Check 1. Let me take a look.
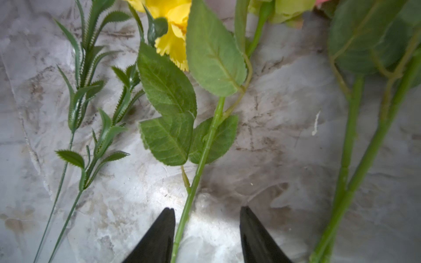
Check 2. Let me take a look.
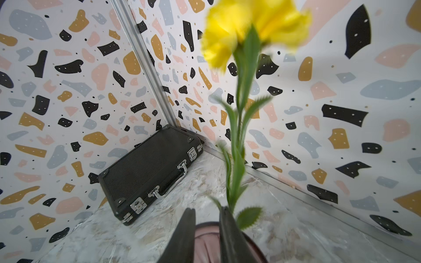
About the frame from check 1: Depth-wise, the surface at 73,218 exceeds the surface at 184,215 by 2.7 centimetres.
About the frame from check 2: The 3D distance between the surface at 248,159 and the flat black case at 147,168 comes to 30.7 centimetres.
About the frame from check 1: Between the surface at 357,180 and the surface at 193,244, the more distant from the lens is the surface at 193,244.
